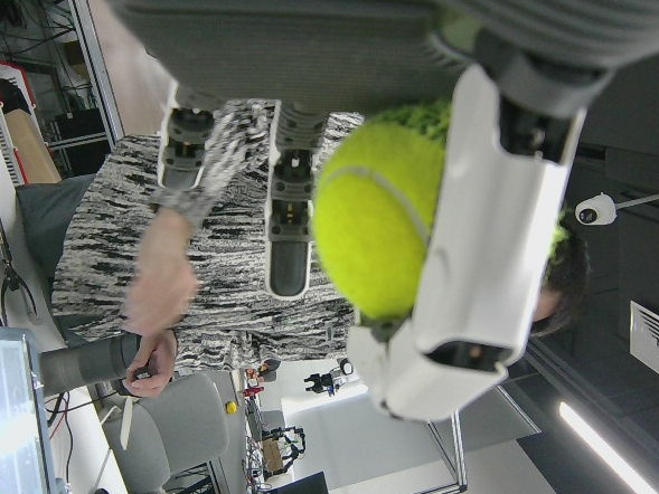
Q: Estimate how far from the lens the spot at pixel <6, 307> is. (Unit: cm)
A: Close to 95.1 cm.
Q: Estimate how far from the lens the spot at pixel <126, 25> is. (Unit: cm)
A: Maybe 8.5 cm.
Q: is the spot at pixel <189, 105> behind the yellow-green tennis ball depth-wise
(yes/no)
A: Yes
